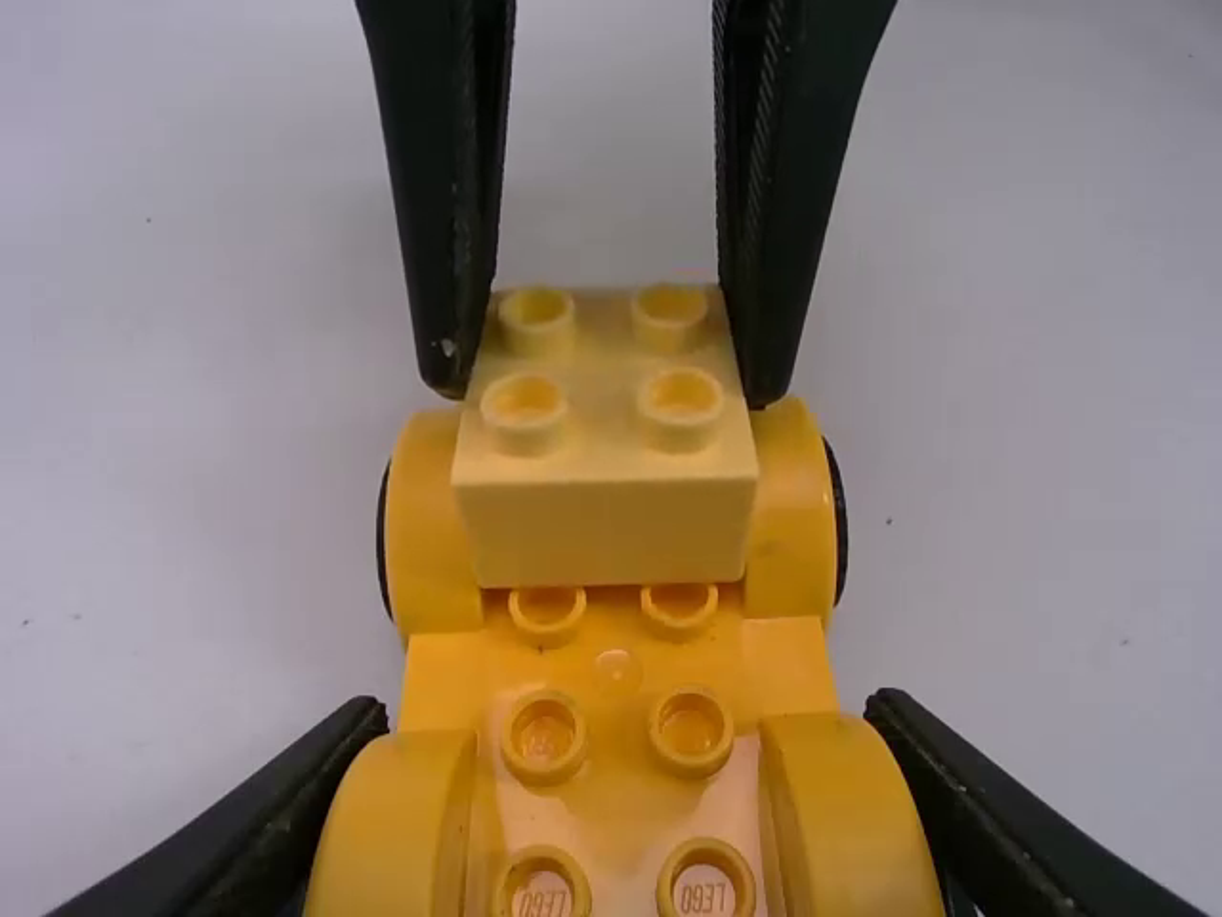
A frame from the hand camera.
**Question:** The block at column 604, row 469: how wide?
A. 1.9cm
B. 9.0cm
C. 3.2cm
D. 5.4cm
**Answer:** C.

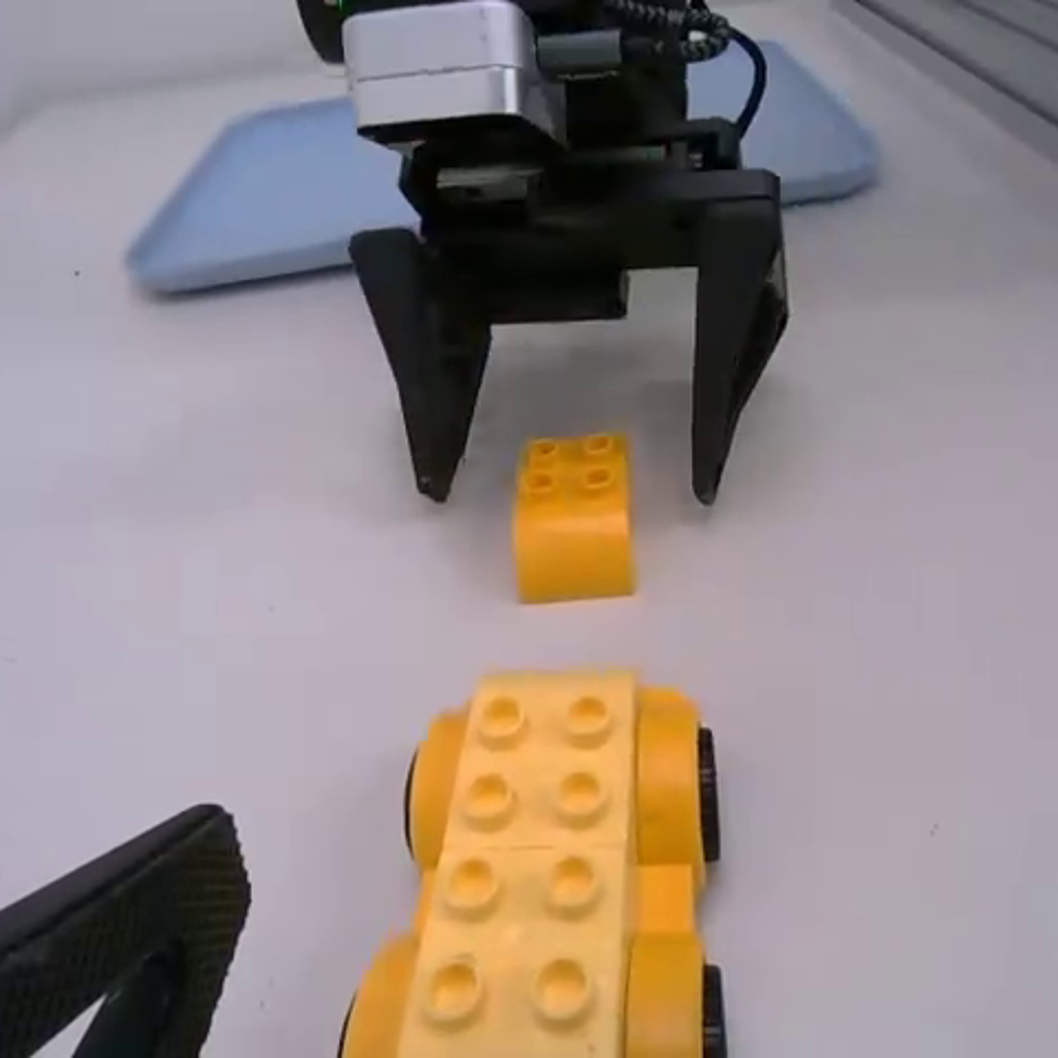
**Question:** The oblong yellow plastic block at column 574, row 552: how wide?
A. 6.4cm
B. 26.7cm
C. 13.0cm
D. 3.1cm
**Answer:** D.

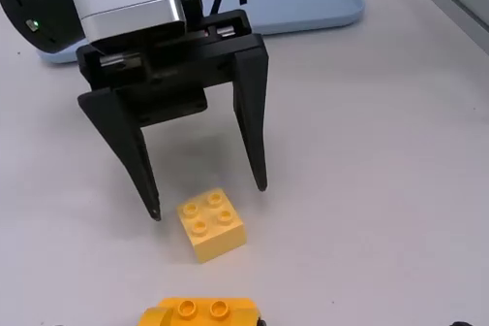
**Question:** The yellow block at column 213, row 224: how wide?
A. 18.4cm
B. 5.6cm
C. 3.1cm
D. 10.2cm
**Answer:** C.

